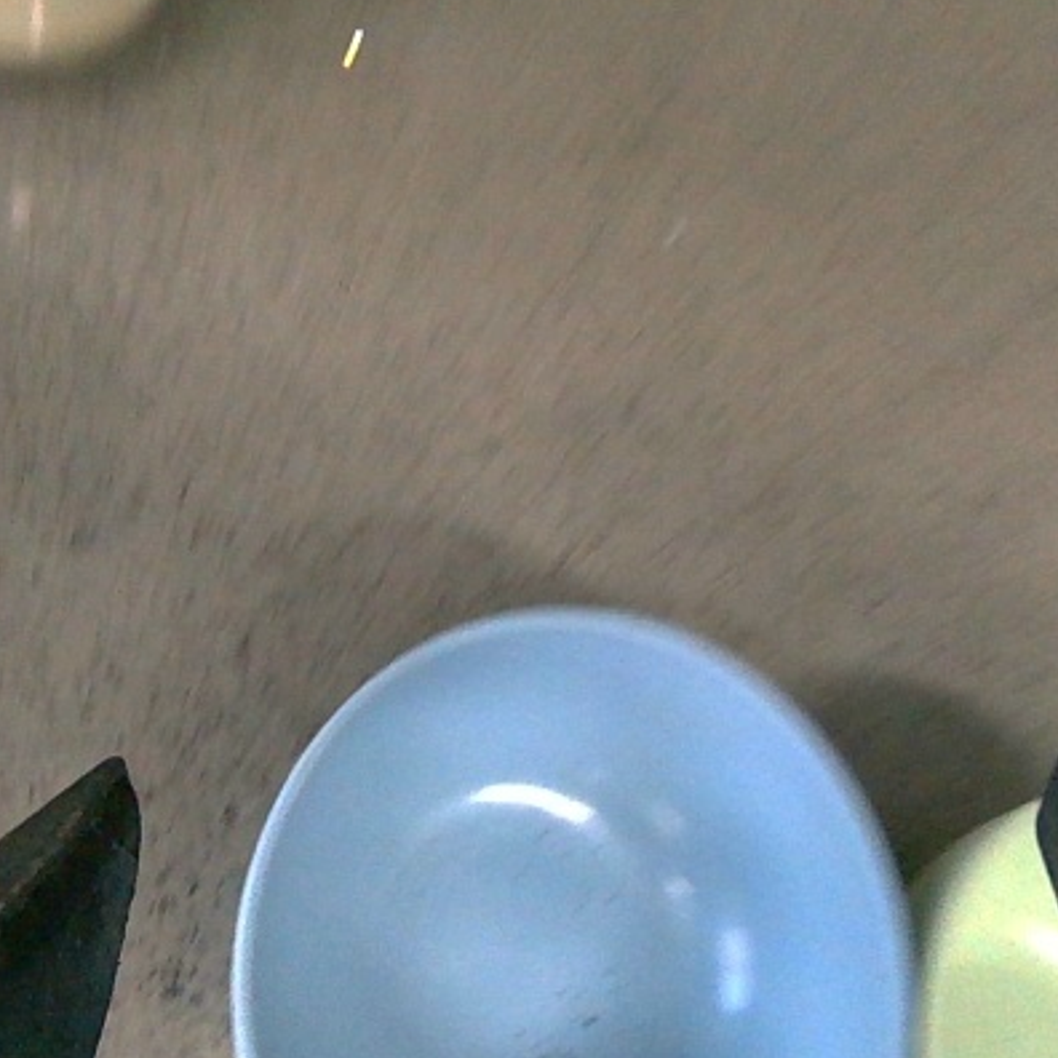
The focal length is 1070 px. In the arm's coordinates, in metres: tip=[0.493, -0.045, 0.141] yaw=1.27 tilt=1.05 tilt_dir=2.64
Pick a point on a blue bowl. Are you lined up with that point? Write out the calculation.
Blue bowl: at (573, 928)
Where the gripper would land, going straight down: (285, 975)
Offset right in the picture ≈ 0.061 m
Offset up in the picture ≈ 0.013 m
Picture right, in the arm's axes = (cos(yaw), sin(yaw)) = (cos(1.27), sin(1.27)) = (0.296, 0.955)
Picture up, in the arm's axes = (-sin(yaw), cos(yaw)) = (-0.955, 0.296)
Move = offset right × picture right + offset up × picture up = 0.061 × (0.296, 0.955) + 0.013 × (-0.955, 0.296) = (0.006, 0.062) m
Target = tip + move = (0.493, -0.045) + (0.006, 0.062) = (0.499, 0.017) m
Length of the move = √(0.006² + 0.062²) = 0.062 m
Lined up (within 0.02 m)? 0.062 ≥ 0.02, so no
